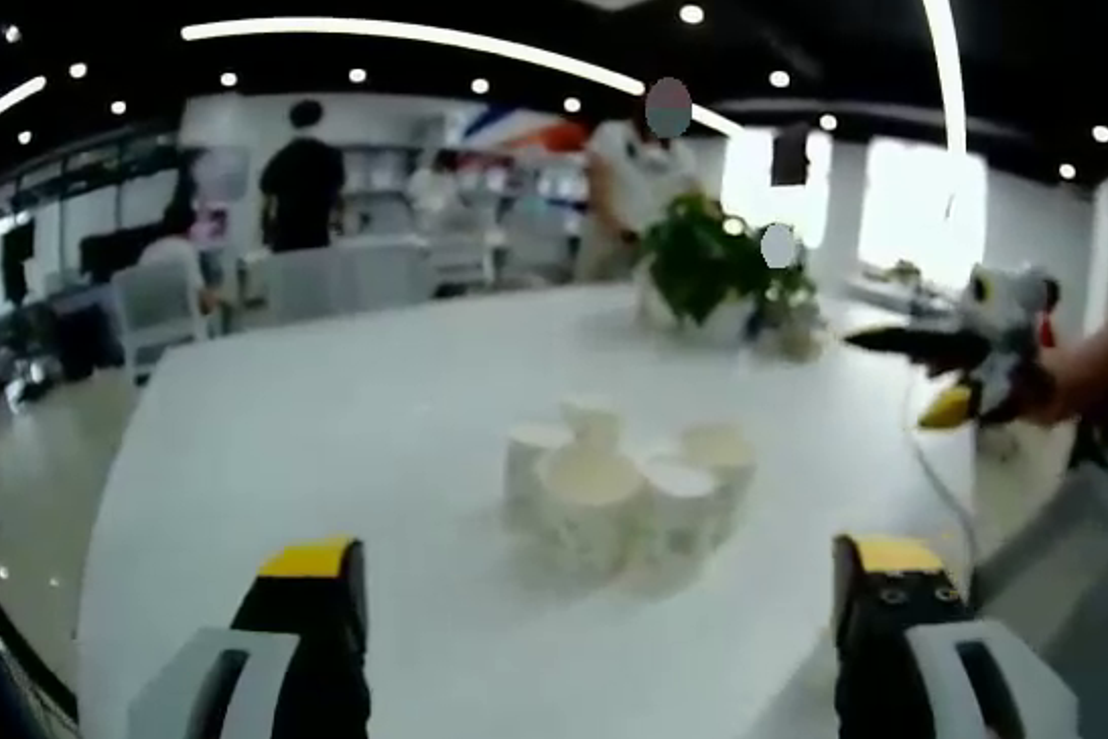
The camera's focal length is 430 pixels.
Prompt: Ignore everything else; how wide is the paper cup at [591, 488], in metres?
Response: 0.064

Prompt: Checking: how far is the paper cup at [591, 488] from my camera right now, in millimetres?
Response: 279

